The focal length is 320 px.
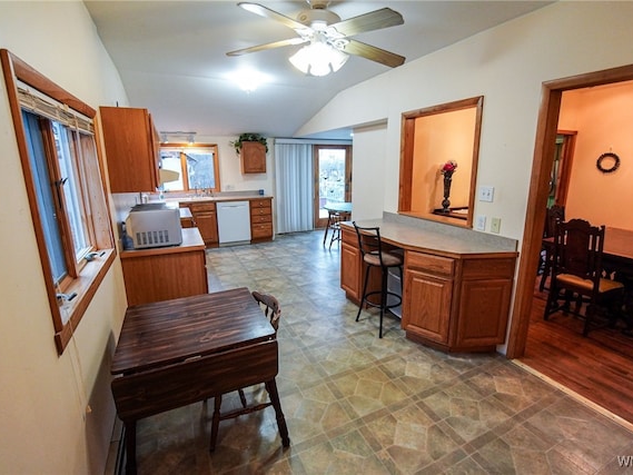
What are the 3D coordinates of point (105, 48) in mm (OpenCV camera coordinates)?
(-1826, -1638, 2839)

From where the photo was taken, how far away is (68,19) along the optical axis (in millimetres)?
1729

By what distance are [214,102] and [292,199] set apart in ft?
9.21

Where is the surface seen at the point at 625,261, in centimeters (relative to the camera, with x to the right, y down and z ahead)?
(269, 21, 268)

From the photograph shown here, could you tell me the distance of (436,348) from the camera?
2730mm

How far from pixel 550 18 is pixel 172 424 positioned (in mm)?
3551

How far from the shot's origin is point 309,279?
14.6 ft

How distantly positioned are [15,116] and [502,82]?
284 cm

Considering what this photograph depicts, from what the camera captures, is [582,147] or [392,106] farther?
[582,147]

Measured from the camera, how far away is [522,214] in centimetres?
234

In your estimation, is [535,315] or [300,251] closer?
[535,315]

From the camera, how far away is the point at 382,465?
1705mm

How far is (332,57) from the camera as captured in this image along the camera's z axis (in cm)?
207

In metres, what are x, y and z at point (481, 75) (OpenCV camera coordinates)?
(1.33, -1.31, 2.54)

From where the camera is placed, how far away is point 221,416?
5.86ft

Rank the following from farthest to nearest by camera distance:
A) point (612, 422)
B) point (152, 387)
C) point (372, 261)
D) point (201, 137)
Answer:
point (201, 137)
point (372, 261)
point (612, 422)
point (152, 387)

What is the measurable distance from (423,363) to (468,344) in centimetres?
42

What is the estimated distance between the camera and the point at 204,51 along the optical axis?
123 inches

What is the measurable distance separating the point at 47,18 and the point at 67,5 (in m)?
0.44

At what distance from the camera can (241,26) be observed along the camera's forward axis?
2.55 metres

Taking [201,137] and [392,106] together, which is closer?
[392,106]

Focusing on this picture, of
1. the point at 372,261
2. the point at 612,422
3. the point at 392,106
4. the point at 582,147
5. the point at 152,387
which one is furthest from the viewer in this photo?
the point at 582,147

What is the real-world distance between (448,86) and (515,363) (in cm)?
242
